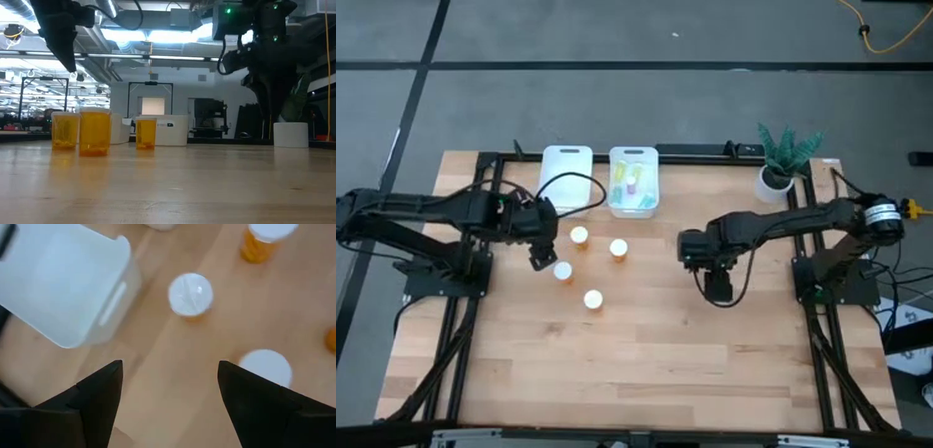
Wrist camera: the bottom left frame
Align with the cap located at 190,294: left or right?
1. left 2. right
2
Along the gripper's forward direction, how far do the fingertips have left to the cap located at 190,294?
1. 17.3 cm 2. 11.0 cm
2
